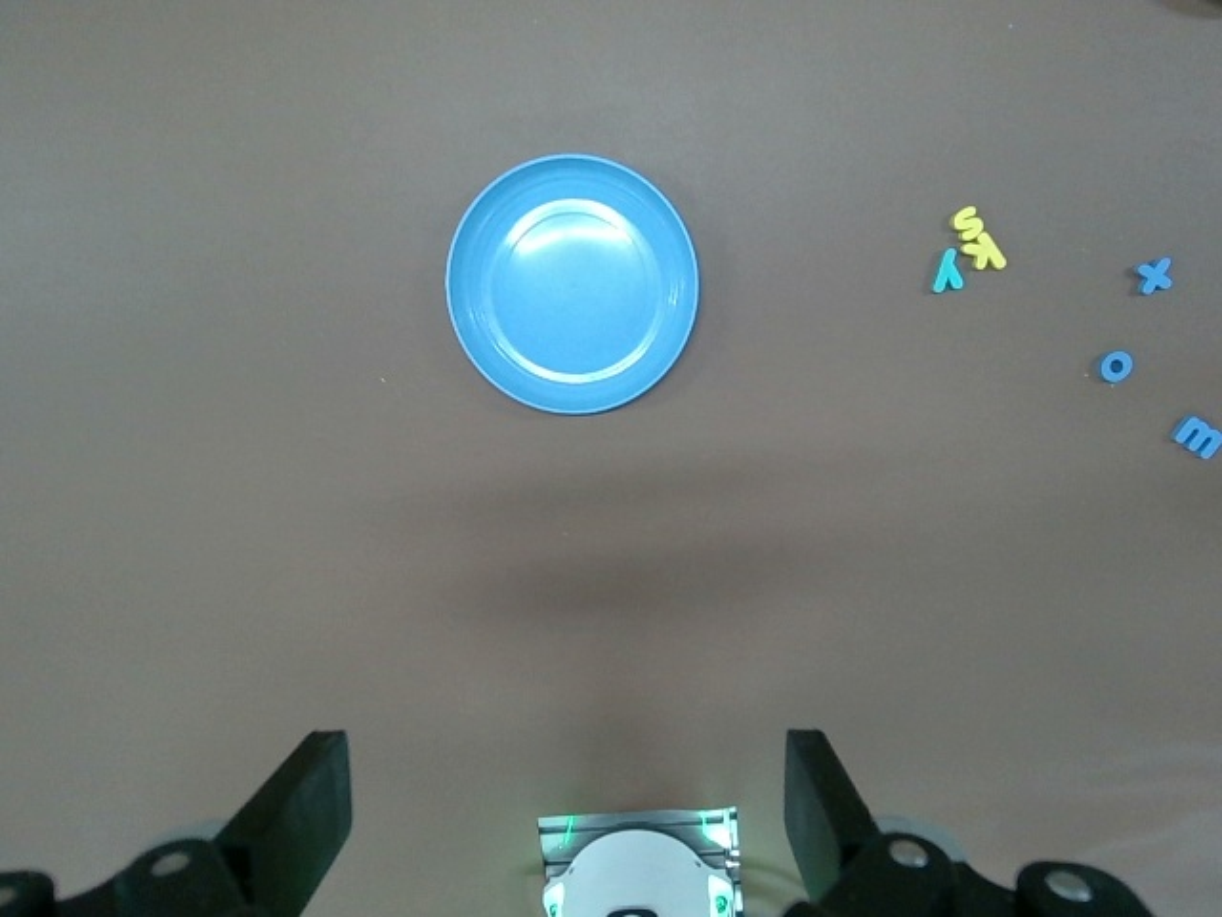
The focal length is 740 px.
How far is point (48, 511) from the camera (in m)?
0.655
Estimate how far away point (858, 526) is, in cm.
64.1
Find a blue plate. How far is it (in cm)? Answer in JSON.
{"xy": [569, 272], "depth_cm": 59.1}
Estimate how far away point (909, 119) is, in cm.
56.3
